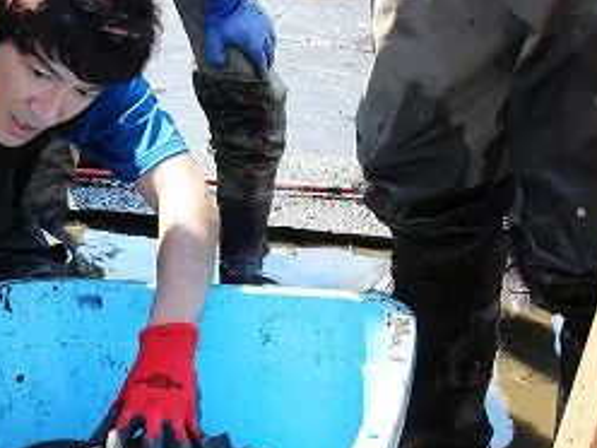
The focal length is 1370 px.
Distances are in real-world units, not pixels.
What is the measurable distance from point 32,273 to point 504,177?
87 centimetres

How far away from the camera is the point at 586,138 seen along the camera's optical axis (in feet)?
6.80

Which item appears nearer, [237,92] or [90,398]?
[90,398]

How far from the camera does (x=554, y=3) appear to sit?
2.11m

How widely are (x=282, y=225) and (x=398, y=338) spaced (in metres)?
1.64

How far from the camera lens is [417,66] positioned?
2245 mm

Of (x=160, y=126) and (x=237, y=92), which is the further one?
(x=237, y=92)

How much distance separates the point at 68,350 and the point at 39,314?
0.28 feet

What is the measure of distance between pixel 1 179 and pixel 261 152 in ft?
2.93

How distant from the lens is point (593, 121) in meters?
2.07

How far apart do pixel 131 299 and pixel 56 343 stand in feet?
0.55

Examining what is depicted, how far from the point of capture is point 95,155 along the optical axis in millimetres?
2446

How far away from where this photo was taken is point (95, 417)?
2.39 meters

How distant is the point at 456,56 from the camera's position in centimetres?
222

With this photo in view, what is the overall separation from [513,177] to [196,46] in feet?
3.74

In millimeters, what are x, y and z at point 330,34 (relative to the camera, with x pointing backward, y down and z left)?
(-5820, -794, -132)

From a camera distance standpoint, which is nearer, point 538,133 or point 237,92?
point 538,133

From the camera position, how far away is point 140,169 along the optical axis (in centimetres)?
233

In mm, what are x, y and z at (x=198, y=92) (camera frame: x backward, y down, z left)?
(-3282, -315, 240)

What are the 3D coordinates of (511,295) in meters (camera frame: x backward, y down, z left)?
(-3.34, 0.17, -0.50)

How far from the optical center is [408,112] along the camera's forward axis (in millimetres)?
2276
